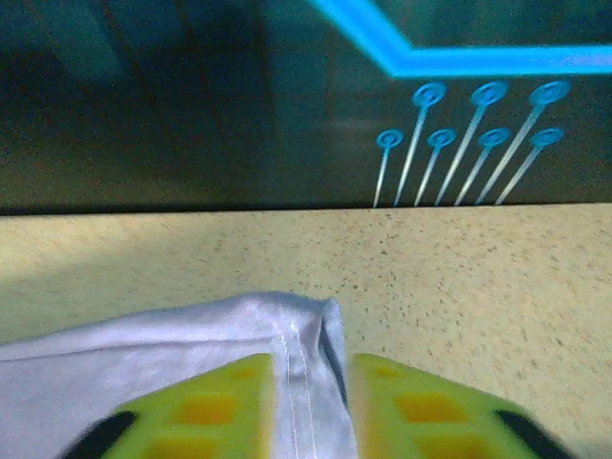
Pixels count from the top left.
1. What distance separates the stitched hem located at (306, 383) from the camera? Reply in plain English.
The camera is 26.1 cm from the stitched hem located at (306, 383).
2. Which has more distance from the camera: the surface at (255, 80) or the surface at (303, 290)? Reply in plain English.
I'd go with the surface at (303, 290).
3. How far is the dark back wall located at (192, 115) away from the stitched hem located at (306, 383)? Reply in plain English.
My estimate is 19.7 cm.
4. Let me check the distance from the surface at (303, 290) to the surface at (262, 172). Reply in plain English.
The distance is about 10.0 cm.
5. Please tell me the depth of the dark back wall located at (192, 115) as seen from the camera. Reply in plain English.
The dark back wall located at (192, 115) sits about 24.2 cm away.
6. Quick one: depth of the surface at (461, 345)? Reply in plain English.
27.9 cm from the camera.
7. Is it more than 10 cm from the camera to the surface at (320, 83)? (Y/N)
Y.
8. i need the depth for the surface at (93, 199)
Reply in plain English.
Its depth is about 32.6 cm.
